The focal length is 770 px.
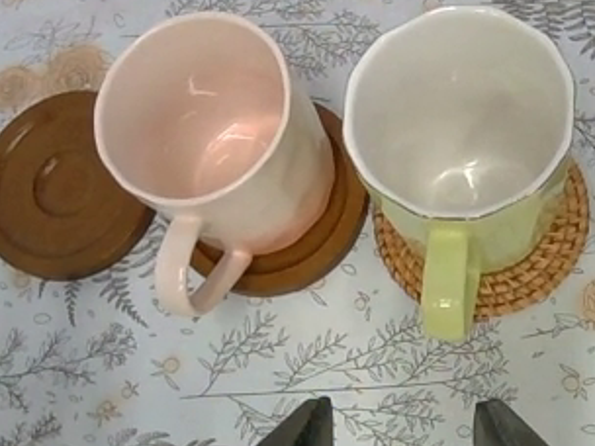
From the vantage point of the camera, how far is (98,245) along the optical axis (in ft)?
1.409

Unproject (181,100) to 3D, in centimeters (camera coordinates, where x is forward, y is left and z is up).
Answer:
(38.7, 5.4, 5.7)

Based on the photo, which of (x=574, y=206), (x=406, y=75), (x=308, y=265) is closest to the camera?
(x=406, y=75)

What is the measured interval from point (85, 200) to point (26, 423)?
125 millimetres

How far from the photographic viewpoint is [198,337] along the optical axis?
40.6 centimetres

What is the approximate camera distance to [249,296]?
400 mm

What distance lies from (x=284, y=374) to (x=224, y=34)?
0.532 feet

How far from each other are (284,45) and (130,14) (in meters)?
0.102

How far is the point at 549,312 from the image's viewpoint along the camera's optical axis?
0.354m

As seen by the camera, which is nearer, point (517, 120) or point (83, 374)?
point (517, 120)

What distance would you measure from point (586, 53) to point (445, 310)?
0.200 metres

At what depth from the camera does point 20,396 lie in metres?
0.427

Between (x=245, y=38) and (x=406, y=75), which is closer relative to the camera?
(x=406, y=75)

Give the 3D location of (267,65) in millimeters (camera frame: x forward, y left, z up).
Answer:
(353, 12, 68)

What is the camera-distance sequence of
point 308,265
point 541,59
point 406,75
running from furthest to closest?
point 308,265 > point 406,75 > point 541,59

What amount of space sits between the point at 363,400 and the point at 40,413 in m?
0.176

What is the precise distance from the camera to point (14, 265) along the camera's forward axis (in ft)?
1.447

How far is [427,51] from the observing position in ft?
0.985

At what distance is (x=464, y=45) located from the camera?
29.8 cm

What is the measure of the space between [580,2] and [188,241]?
242 mm

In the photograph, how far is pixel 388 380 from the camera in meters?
0.367

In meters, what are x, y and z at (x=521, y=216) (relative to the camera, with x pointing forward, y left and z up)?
(0.272, -0.081, 0.003)

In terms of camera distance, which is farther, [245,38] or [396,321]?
[396,321]
